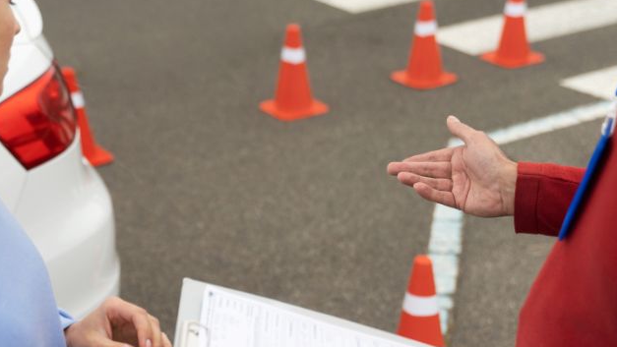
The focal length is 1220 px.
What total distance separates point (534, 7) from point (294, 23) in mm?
1879

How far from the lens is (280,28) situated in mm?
8599

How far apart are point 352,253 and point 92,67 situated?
3.12m

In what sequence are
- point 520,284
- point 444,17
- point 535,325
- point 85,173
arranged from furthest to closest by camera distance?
point 444,17 → point 520,284 → point 85,173 → point 535,325

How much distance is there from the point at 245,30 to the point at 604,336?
6.86m

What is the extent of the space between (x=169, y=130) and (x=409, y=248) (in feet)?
6.43

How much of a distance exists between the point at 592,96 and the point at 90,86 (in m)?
3.03

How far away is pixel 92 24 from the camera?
879 cm

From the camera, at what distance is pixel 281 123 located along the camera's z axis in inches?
273

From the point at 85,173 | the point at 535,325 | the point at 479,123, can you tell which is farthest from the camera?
the point at 479,123

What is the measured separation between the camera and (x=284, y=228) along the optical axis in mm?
5607

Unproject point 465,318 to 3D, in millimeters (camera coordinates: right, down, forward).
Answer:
(620, 574, 4821)

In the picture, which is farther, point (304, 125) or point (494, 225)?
point (304, 125)

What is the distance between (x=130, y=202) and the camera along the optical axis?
5903mm

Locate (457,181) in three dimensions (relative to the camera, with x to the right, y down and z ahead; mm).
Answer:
(303, 16, 2493)

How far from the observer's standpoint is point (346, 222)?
5642 mm

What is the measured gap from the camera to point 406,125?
682cm

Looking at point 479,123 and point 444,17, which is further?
point 444,17

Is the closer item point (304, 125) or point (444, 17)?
point (304, 125)

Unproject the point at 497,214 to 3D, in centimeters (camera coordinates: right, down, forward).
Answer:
(38, 8, 245)

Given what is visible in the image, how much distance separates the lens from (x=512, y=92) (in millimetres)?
7351

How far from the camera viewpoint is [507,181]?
7.91ft

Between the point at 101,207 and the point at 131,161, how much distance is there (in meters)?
2.51
